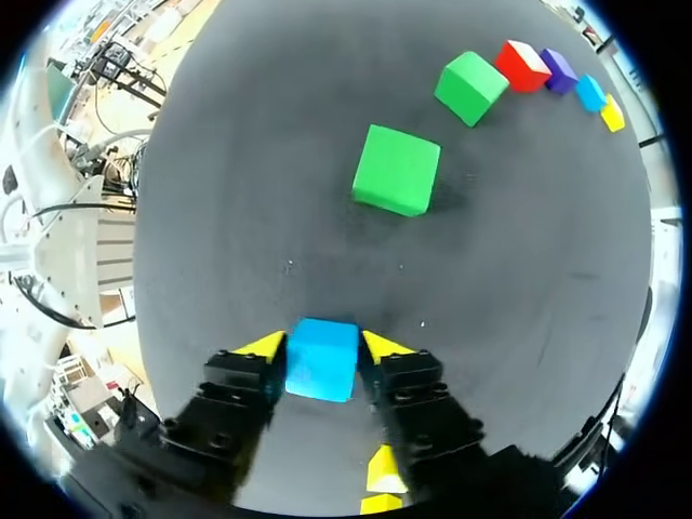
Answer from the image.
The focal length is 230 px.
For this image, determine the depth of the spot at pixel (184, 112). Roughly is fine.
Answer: About 12 cm from the camera.
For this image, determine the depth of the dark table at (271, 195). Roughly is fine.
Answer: About 12 cm from the camera.
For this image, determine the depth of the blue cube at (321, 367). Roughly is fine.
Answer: About 8 cm from the camera.
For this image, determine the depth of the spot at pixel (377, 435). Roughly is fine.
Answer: About 11 cm from the camera.
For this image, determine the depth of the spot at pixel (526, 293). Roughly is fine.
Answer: About 10 cm from the camera.
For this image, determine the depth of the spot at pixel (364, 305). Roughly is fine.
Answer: About 11 cm from the camera.
